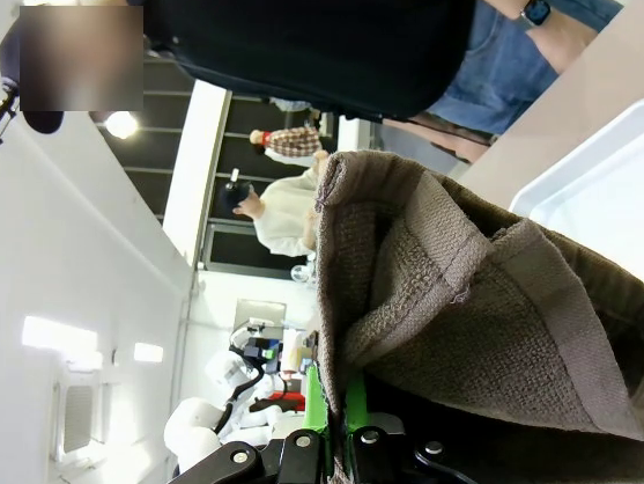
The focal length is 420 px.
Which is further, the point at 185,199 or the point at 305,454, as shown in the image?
the point at 185,199

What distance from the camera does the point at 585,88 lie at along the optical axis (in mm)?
386

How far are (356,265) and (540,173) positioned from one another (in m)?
0.456

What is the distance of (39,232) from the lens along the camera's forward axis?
6.950 feet

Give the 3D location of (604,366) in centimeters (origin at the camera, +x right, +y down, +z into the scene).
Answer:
(8.2, 3.5, 10.0)

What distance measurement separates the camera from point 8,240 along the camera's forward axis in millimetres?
1813

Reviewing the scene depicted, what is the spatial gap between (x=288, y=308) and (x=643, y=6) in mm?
5544

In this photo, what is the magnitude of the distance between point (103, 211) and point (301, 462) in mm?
3314

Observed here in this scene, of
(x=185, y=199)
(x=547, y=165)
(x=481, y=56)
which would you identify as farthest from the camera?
(x=185, y=199)

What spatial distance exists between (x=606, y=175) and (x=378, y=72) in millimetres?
382

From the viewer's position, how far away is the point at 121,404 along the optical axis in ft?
10.622

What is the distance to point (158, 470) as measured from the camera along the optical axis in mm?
3890

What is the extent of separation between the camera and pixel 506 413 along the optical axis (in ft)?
0.370

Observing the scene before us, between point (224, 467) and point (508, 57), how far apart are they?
2.198 ft

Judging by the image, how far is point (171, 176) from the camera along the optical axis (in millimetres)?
5347

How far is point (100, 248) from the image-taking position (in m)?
2.934

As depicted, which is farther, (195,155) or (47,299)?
(195,155)

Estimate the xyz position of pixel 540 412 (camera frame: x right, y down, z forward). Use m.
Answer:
(0.066, 0.051, 0.109)

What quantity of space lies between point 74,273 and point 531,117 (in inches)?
112.33

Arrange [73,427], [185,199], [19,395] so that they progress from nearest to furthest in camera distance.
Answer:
[19,395]
[73,427]
[185,199]

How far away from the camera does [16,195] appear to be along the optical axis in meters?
1.866

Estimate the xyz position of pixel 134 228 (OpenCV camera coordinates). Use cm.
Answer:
(-169.5, -13.3, 359.1)

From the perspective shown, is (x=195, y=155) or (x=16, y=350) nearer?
(x=16, y=350)
